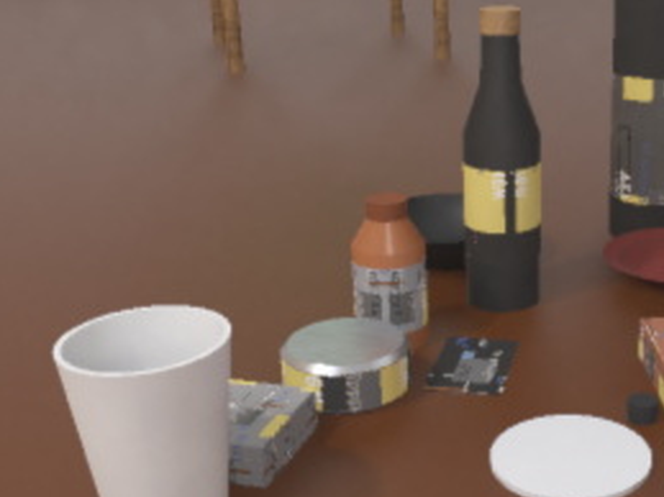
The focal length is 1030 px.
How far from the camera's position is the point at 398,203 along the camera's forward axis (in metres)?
0.726

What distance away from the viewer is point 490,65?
0.757 meters

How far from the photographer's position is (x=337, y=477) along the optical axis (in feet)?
1.963

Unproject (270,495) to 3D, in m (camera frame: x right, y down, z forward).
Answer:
(-0.033, 0.138, 0.588)

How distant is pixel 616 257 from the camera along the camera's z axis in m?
0.860

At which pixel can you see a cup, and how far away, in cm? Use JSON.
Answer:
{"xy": [155, 423], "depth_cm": 50.9}

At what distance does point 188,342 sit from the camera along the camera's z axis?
0.572 m

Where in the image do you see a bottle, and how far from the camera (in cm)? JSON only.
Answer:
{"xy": [501, 175], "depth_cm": 76.7}

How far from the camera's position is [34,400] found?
72.6 centimetres

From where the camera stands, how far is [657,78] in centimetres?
87.1

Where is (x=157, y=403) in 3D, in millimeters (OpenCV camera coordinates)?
(-80, 73, 504)

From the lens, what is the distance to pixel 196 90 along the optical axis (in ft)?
5.746
